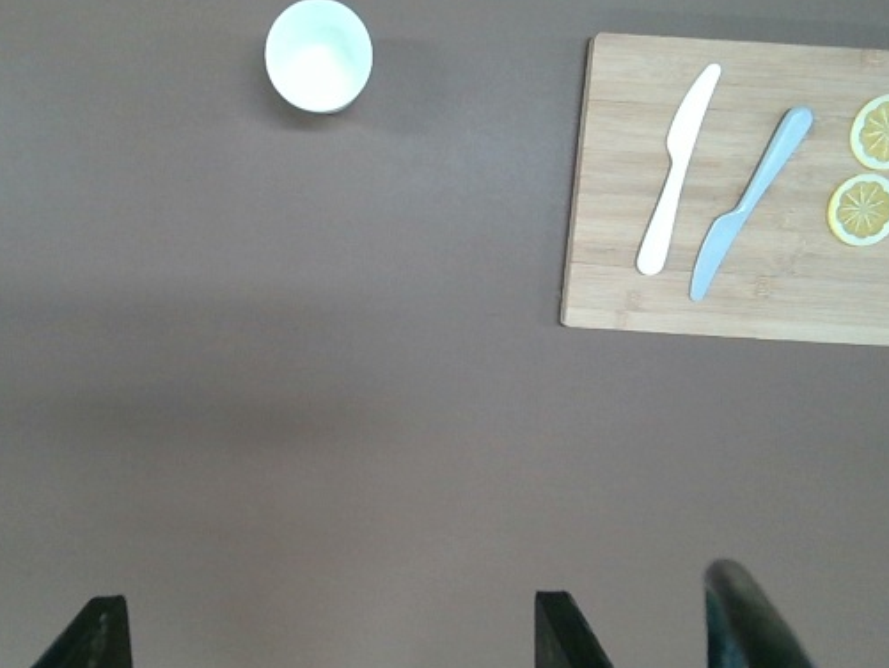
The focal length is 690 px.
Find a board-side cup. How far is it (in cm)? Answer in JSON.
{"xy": [322, 54], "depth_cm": 52.8}
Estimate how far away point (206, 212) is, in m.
0.588
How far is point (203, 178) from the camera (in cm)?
58.3
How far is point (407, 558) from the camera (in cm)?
64.5
